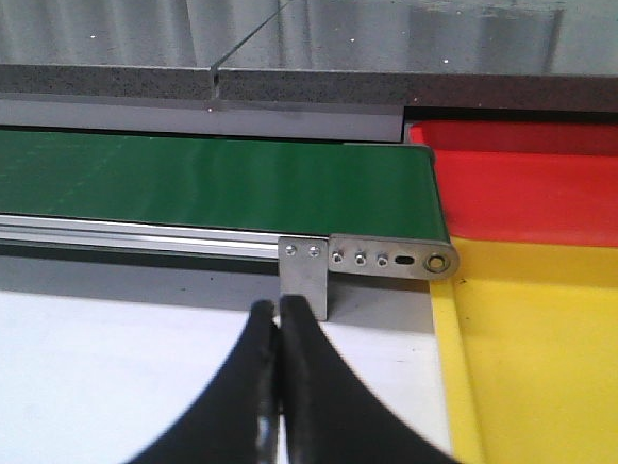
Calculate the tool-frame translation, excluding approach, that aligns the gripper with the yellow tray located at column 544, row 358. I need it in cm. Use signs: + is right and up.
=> 16.4, -14.0
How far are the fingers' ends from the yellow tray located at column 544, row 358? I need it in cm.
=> 27.9
